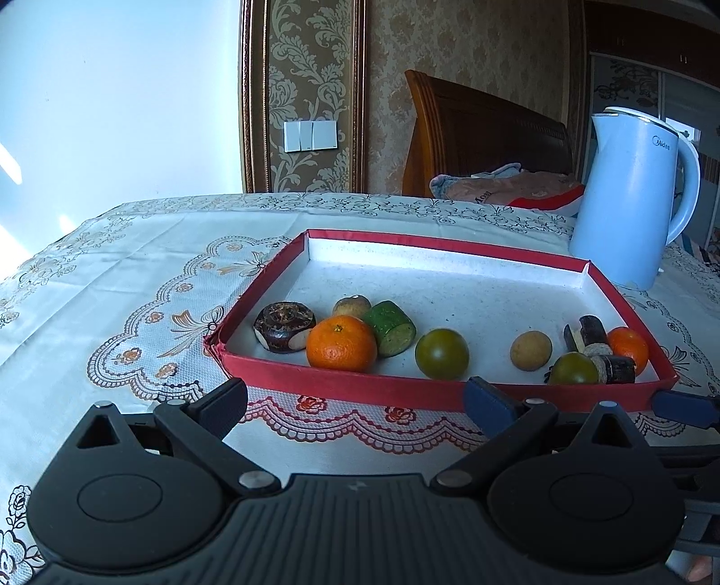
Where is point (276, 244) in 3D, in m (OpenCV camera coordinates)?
(-0.096, -0.067, 0.400)

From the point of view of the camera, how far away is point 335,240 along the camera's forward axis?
340 mm

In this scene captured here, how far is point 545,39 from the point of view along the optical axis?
1514 millimetres

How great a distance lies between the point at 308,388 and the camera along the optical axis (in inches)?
7.42

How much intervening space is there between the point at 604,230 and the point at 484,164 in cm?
114.6

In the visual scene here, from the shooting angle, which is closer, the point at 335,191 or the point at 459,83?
the point at 335,191

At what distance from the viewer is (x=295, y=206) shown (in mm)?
544

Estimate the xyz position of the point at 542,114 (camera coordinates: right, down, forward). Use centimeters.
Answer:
(123.4, -121.9, 172.6)

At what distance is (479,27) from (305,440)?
1.816 meters

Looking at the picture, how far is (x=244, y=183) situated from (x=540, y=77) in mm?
2071

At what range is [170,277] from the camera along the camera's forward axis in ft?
1.064

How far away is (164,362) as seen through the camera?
0.214m

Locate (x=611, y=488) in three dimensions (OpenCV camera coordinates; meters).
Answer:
(0.050, 0.037, 0.043)

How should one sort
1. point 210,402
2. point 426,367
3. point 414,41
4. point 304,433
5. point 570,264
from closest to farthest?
point 210,402 → point 304,433 → point 426,367 → point 570,264 → point 414,41

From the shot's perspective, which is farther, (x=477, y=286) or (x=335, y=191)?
(x=335, y=191)

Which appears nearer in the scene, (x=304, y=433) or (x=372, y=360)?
(x=304, y=433)

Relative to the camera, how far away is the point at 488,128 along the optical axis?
1319mm

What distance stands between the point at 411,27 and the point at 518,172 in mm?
847

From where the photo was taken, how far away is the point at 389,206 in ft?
1.812

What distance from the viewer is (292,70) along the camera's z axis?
76.7 cm

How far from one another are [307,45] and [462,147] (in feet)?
2.440

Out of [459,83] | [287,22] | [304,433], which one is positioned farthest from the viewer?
[459,83]

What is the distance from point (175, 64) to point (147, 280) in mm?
686
